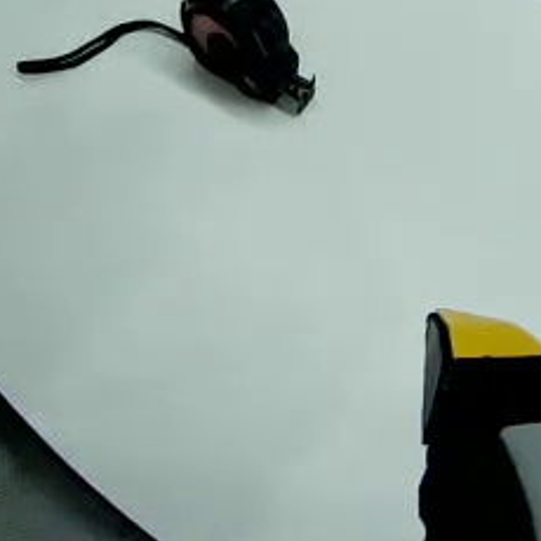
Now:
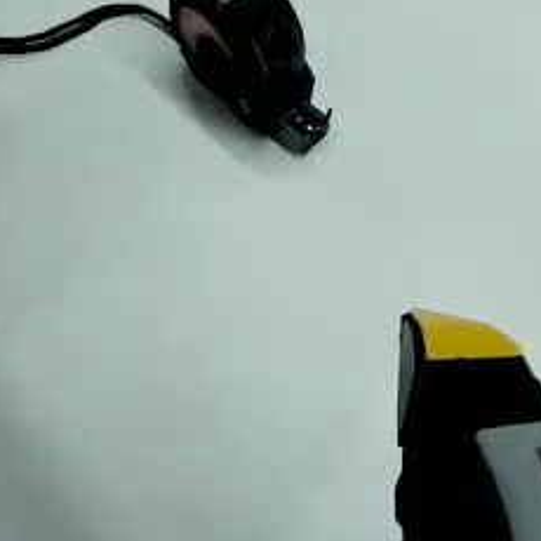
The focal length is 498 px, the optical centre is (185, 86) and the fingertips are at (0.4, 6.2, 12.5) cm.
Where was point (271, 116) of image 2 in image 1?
[271, 87]
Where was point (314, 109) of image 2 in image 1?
[301, 78]
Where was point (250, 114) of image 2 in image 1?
[254, 87]
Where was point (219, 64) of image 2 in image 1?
[227, 54]
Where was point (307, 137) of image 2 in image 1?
[299, 100]
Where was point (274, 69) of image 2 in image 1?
[271, 51]
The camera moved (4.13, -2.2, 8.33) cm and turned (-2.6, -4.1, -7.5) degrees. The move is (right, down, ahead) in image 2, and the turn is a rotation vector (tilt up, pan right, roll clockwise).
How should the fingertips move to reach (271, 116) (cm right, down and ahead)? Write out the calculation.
Match in image 1: (271, 87)
Lens distortion: small
With the camera's turn undone = (271, 87) rotated by (2.6, 4.1, 7.5) degrees = (309, 78)
Parallax in x = 309 - 271 = 38 px
Pixels from centre = 309 - 185 = 124 px
Depth = (focal length × move right - pixels from centre × move ahead) / parallax = (498 × 4.13 - 124 × 8.33) / 38 = (2056.74 - 1032.92) / 38 = 1023.82 / 38 = 26.9 cm
Right of the camera = (x - centre x) × depth / focal length = (271 - 185) × 26.9 / 498 = 4.6 cm
Down from the camera = (y - centre y) × depth / focal length = (116 - 86) × 26.9 / 498 = 1.6 cm
Offset = (right, down, depth) - fingertips = (4.6, 1.6, 26.9) - (0.4, 6.2, 12.5) = (4.2, -4.6, 14.4) cm
Would the fingertips close on that exact spot? no
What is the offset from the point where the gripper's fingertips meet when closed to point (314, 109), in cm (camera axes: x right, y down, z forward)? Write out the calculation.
Match in image 1: (301, 78)
Lens distortion: small
With the camera's turn undone = (301, 78) rotated by (2.6, 4.1, 7.5) degrees = (341, 73)
Parallax in y = 73 - 109 = -36 px
Pixels from centre = 73 - 86 = -13 px
Depth = (focal length × move down - pixels from centre × move ahead) / parallax = (498 × (-2.2) - (-13) × 8.33) / (-36) = (-1095.6 - (-108.29)) / (-36) = -987.31 / (-36) = 27.4 cm
Right of the camera ≈ 7.2 cm
Down from the camera ≈ 1.3 cm
Offset = (right, down, depth) - fingertips = (7.2, 1.3, 27.4) - (0.4, 6.2, 12.5) = (6.8, -4.9, 14.9) cm
Would the fingertips close on that exact spot? no
